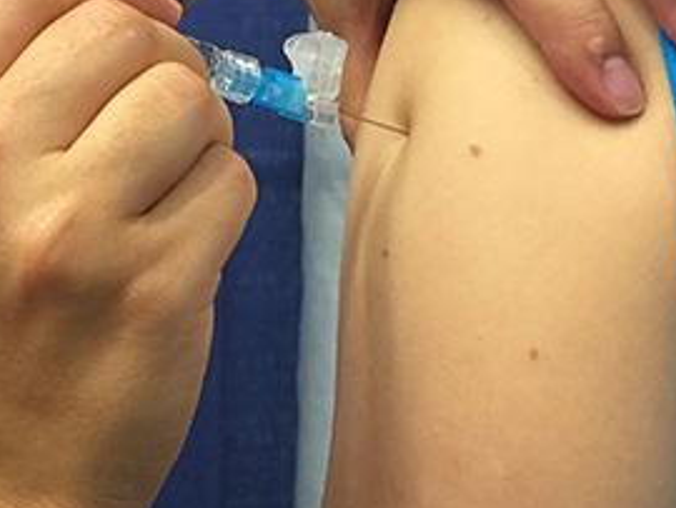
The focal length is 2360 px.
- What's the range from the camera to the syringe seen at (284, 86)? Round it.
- It's roughly 49 cm from the lens.
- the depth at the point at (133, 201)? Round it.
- It's 41 cm away.
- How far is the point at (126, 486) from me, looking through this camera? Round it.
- I'd say 42 cm.
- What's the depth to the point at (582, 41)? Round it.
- That's 43 cm.
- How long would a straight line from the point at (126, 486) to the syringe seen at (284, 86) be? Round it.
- It comes to 10 cm.
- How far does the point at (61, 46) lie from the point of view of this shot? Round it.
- Approximately 41 cm.
